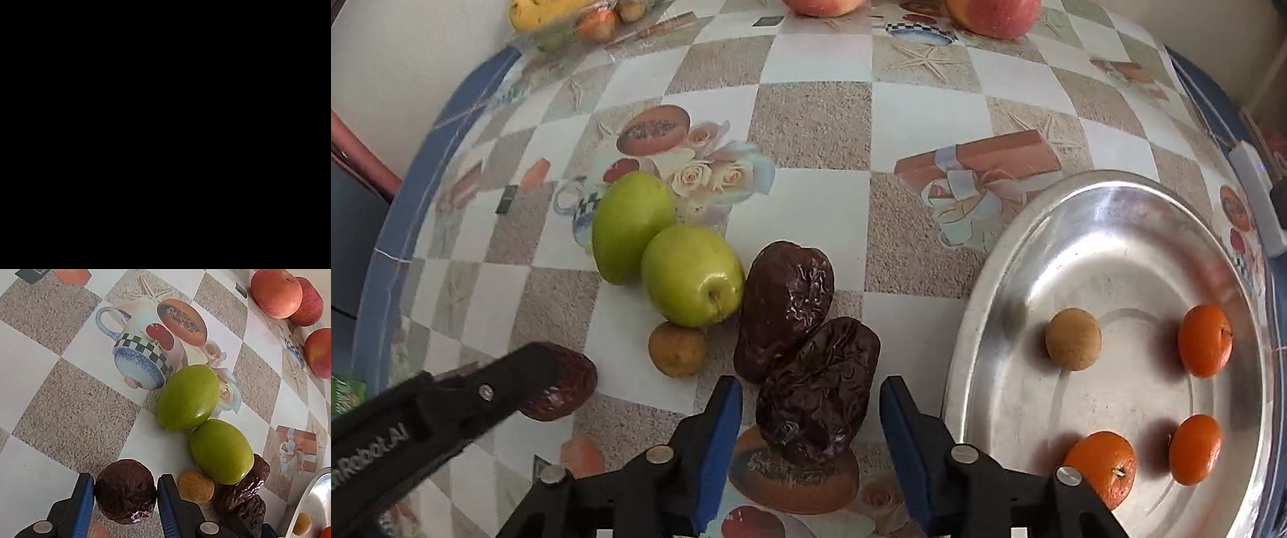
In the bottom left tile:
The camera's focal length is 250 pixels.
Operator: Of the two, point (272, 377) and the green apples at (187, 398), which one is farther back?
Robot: point (272, 377)
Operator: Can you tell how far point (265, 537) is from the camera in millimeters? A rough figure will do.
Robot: ~178 millimetres
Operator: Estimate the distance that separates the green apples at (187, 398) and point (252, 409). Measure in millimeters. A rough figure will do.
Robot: ~106 millimetres
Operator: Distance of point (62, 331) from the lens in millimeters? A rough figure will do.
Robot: ~160 millimetres
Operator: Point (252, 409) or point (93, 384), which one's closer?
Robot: point (93, 384)
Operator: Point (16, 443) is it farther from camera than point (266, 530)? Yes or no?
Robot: no
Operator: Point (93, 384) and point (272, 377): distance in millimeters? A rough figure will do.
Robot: ~196 millimetres
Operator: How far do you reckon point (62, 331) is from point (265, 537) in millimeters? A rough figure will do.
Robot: ~227 millimetres
